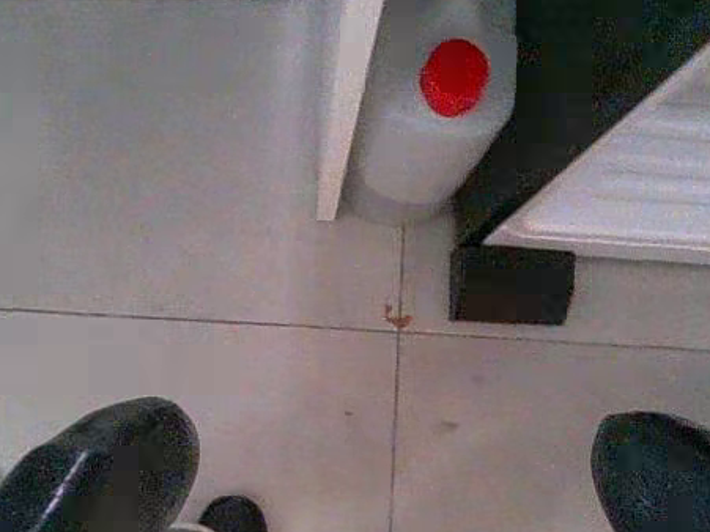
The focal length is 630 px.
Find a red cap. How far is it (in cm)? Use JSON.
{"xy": [435, 103], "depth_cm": 41.3}
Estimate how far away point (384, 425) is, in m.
0.628
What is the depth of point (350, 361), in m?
0.620
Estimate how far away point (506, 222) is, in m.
0.541
